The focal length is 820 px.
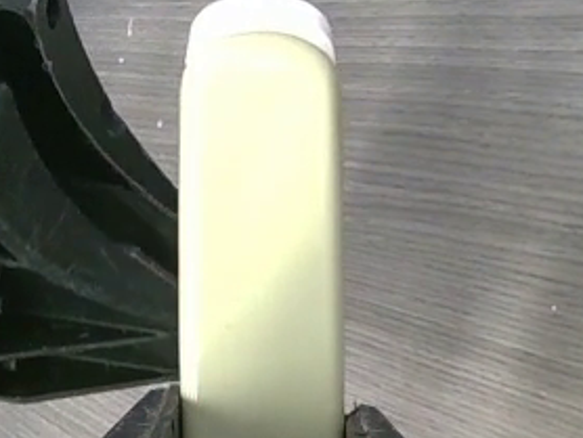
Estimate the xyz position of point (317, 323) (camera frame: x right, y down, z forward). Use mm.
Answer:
(4, 17, 132)

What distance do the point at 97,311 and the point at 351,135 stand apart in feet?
0.472

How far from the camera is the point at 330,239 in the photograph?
0.434 ft

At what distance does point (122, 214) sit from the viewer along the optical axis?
20.7 centimetres

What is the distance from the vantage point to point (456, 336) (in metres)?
0.264

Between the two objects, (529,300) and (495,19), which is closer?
(529,300)

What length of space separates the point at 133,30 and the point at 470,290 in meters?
0.246

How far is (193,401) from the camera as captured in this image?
0.435 ft

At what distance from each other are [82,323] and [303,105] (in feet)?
0.336

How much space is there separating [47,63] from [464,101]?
155 mm

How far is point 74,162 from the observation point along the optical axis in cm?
19.7

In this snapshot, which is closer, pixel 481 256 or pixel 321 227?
pixel 321 227

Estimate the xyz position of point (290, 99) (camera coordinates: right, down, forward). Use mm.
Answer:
(0, -18, 132)

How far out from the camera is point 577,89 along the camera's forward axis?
10.24 inches

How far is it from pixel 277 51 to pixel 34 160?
6.4 centimetres

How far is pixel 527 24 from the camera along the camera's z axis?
278 millimetres

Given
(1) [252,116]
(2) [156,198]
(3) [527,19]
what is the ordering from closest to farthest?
(1) [252,116] → (2) [156,198] → (3) [527,19]

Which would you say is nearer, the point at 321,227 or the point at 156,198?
the point at 321,227

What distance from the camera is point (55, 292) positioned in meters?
0.197

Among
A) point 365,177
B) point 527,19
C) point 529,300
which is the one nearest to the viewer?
point 529,300

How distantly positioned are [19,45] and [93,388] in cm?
9.7

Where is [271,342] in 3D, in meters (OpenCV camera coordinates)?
(-0.003, 0.020, 0.132)

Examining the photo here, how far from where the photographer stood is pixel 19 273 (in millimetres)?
193
